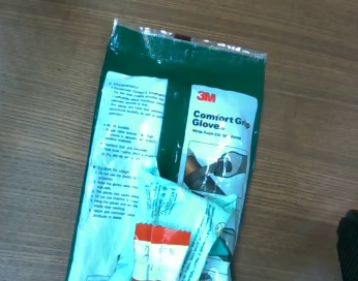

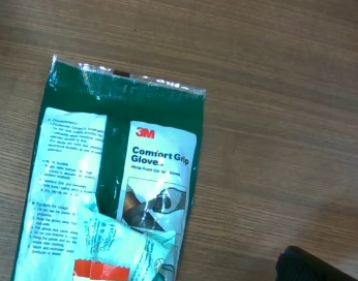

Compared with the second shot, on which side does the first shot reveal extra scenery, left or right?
left
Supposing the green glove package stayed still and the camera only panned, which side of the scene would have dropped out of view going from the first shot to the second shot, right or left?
left
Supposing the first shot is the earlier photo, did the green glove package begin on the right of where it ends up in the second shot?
yes
